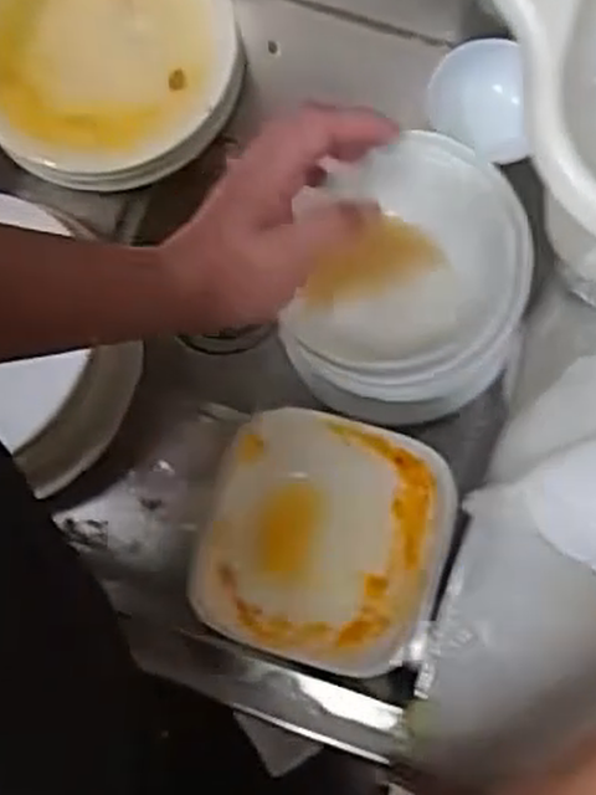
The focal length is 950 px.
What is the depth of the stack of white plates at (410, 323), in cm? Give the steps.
Endpoints: (407, 130), (407, 425)
Physical size ≈ 22.8 cm
Size in the image = 425 − 130 = 295 px
Distance = focal length × physical size ÷ size in the image = 950 × 22.8 ÷ 295 = 73.4 cm
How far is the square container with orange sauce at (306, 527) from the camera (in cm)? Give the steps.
Endpoints: (358, 421), (288, 659)
Physical size ≈ 15.7 cm
Size in the image = √((358 − 288)² + (659 − 421)²) = 248 px
Distance = focal length × physical size ÷ size in the image = 950 × 15.7 ÷ 248 = 60.1 cm
